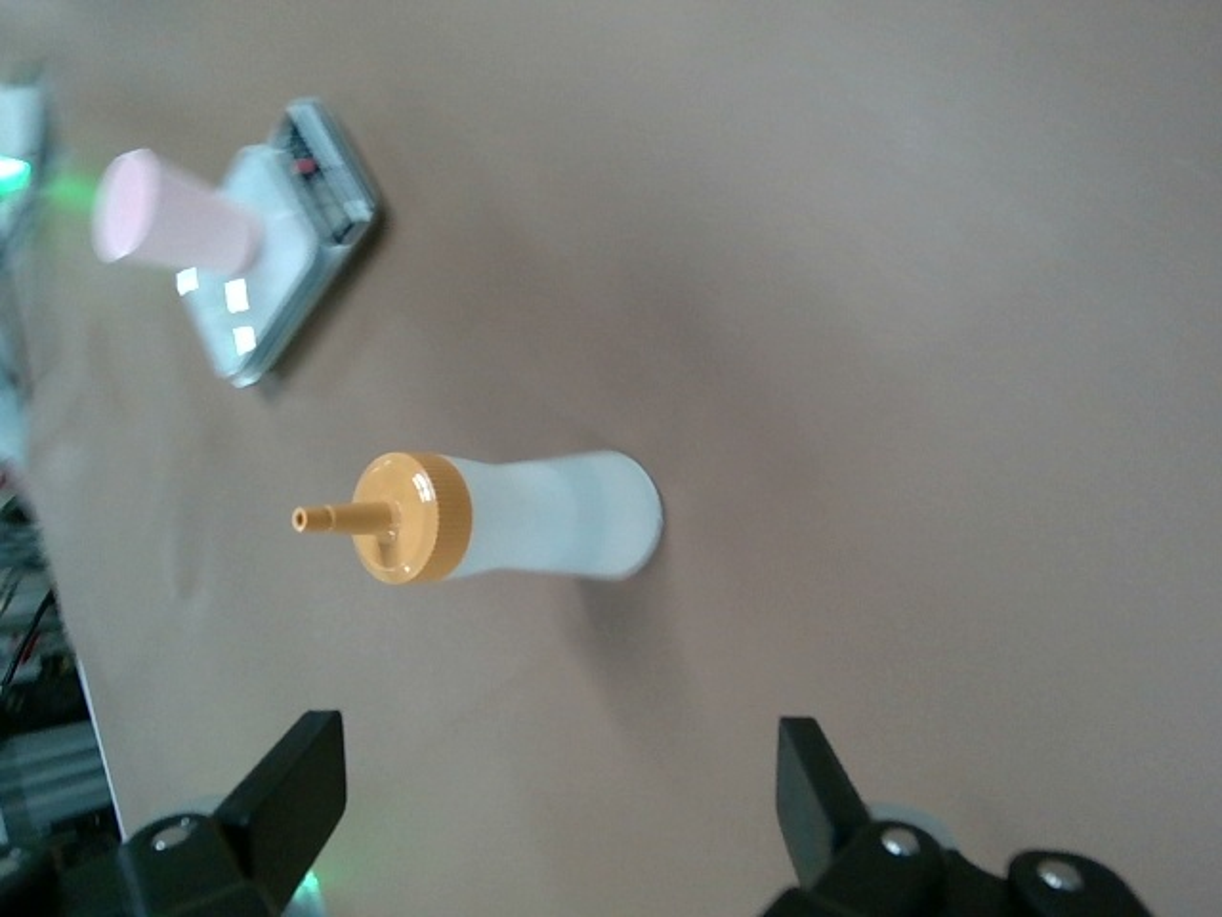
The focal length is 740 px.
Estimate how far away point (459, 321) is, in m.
0.50
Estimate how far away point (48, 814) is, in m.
1.30
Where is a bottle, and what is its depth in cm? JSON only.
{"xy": [516, 520], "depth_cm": 30.7}
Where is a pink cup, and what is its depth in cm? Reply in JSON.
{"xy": [172, 211], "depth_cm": 50.7}
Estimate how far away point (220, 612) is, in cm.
64.2
